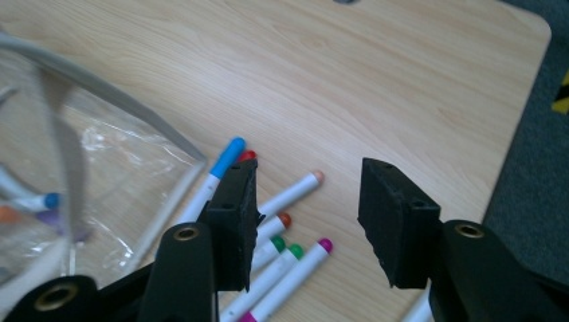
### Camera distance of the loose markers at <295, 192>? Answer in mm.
From the lens, the loose markers at <295, 192> is about 275 millimetres away.

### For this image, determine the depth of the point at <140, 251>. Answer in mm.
Along the camera's viewing axis, the point at <140, 251> is 262 millimetres out.

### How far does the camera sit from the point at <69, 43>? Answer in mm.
The point at <69, 43> sits 351 millimetres from the camera.

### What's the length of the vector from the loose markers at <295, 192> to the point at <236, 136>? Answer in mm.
From the loose markers at <295, 192> to the point at <236, 136> it is 90 millimetres.

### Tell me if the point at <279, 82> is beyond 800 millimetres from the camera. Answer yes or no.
No

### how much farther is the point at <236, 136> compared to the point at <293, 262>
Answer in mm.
From the viewpoint, the point at <236, 136> is farther than the point at <293, 262> by approximately 56 millimetres.

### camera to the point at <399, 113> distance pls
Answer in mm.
From the lens, the point at <399, 113> is about 318 millimetres away.

